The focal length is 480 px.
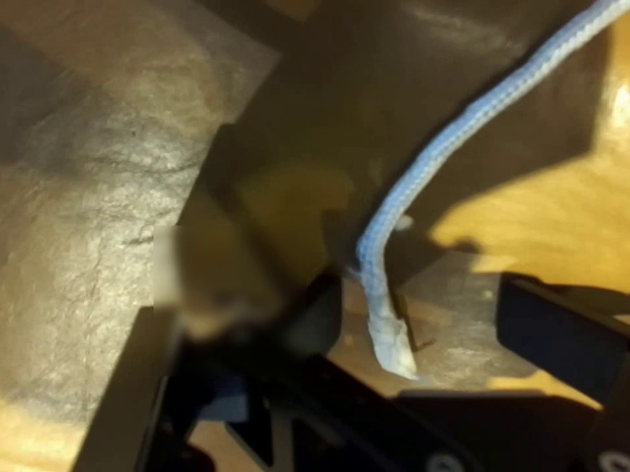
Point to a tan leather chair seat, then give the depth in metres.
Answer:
[575,216], 0.138 metres

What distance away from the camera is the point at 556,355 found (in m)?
0.127

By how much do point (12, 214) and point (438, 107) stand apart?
11.6cm

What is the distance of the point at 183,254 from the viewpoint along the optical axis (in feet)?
0.443

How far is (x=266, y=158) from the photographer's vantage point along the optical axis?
131mm

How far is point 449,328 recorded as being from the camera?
0.488ft

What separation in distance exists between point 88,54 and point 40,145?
0.086ft

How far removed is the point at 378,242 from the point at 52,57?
0.095m

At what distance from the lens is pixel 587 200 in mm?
137

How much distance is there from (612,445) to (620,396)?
1.5cm

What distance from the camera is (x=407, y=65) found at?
0.128m

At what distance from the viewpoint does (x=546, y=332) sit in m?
0.128

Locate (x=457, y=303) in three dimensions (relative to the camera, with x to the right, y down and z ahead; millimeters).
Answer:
(44, 21, 147)

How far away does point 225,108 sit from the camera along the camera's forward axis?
0.127 m

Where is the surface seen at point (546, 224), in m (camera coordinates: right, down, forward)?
(0.068, -0.003, 0.140)
